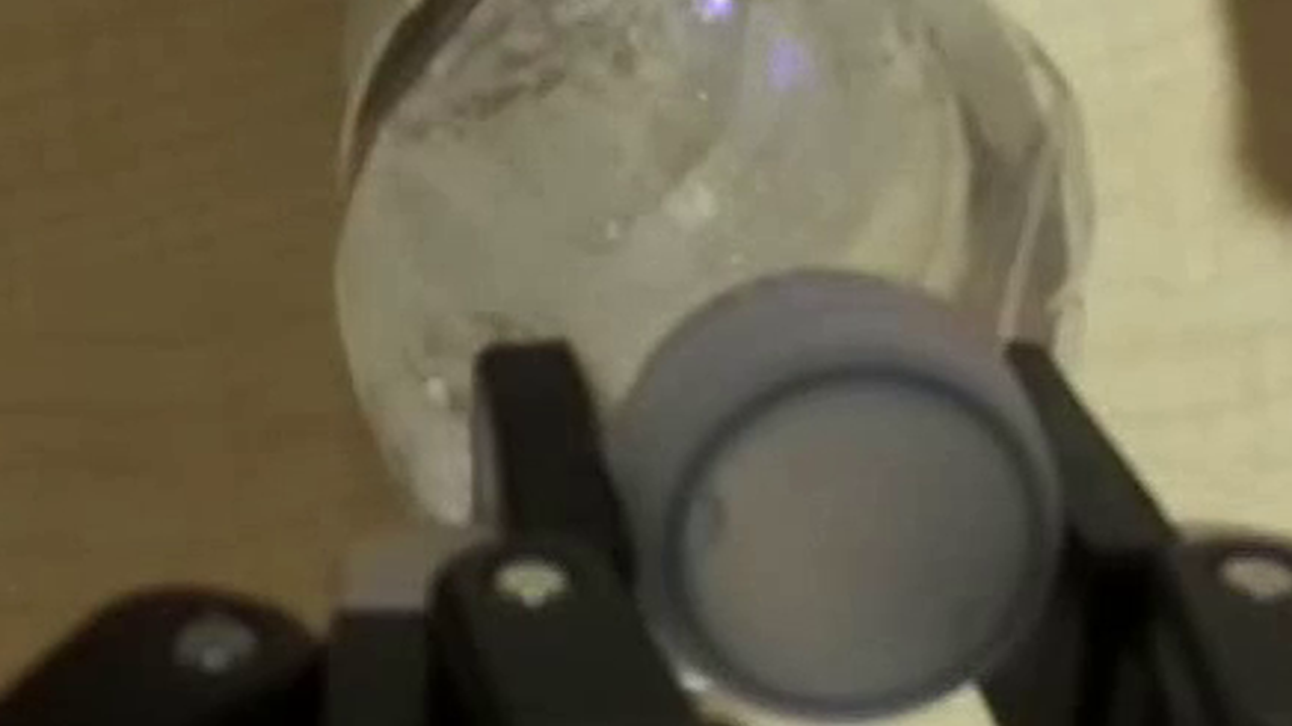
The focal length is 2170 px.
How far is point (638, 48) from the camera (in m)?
0.18
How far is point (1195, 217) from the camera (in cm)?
34.1
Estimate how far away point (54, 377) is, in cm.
34.5
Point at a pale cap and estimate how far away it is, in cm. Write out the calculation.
Location: (848, 558)
Opposite edges: (779, 273), (899, 713)
Size in the image = √((899 − 779)² + (713 − 273)²) = 456 px
Physical size ≈ 3.2 cm
Depth = focal length × physical size / size in the image = 2170 × 3.2 / 456 = 15.2 cm
